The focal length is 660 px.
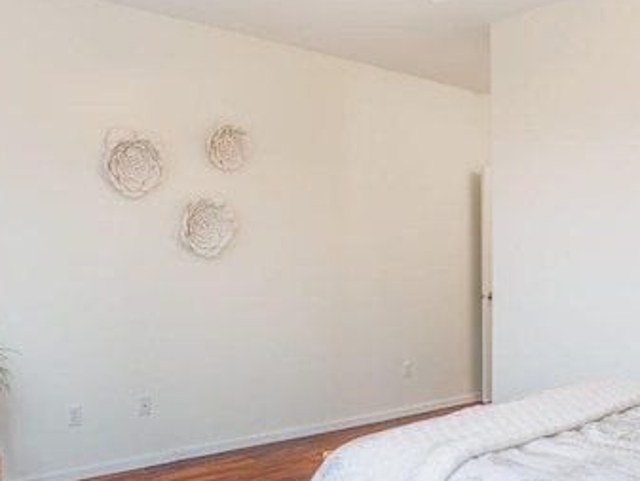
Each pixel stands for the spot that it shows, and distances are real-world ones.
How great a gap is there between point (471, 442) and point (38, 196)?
2.67 m

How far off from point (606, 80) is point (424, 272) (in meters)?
2.11

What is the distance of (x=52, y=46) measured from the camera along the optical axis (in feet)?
11.6

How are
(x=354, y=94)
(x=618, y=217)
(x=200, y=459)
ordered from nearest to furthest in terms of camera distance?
1. (x=618, y=217)
2. (x=200, y=459)
3. (x=354, y=94)

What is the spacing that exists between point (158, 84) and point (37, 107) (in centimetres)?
69

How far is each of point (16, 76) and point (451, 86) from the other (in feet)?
10.3

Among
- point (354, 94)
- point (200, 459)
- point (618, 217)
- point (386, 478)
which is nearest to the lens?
point (386, 478)

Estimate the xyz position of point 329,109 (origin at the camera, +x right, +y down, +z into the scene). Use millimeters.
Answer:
(70, -897, 4561)

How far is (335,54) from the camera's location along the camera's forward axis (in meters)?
4.50

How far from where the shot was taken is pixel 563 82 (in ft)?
11.5

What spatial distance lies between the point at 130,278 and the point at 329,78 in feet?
6.31

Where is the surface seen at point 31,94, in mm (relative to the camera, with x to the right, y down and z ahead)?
(-1478, -747, 3463)

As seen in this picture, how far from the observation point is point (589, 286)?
3.37 meters

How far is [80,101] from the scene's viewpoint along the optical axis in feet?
11.8

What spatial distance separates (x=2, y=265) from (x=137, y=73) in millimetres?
1280

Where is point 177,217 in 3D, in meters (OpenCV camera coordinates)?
(-0.83, -0.13, 3.90)

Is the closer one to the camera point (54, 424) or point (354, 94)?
point (54, 424)

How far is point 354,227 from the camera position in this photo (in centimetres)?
465

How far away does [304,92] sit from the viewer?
14.6 ft

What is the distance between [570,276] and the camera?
346cm

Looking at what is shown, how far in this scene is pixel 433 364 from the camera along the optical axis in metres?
5.09

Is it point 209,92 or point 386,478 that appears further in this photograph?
point 209,92

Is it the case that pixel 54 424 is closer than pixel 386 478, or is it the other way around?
pixel 386 478
